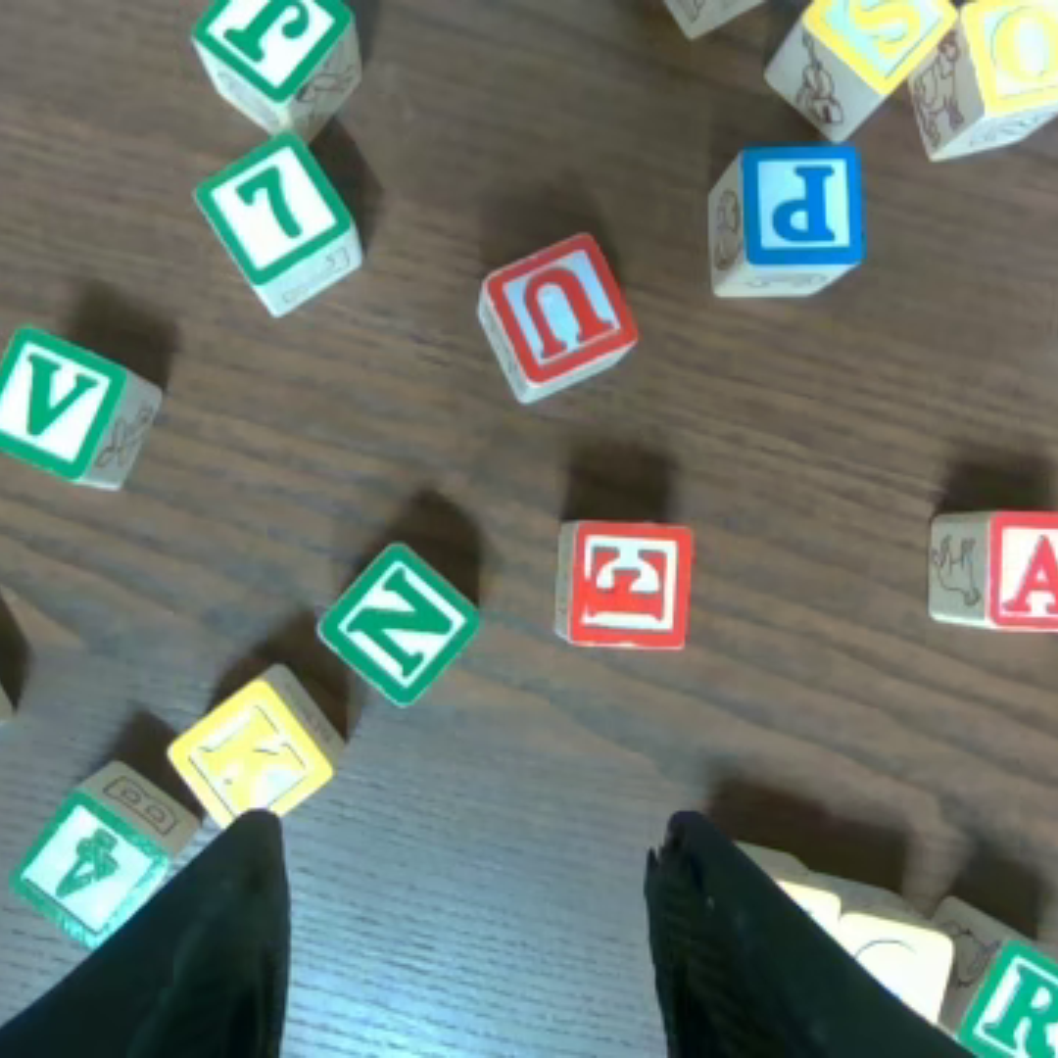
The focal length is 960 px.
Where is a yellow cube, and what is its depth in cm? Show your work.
Position in the image: (257, 759)
Edge pixels: (221, 703), (296, 804)
Size in pixels = sqrt((296 - 221)^2 + (804 - 703)^2) = 126 px
Real size ≈ 3.1 cm
Depth = focal length * real size / size in pixels = 960 * 3.1 / 126 = 23.6 cm
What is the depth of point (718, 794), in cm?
26.4
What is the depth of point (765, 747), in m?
0.264
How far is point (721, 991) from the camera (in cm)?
7.2
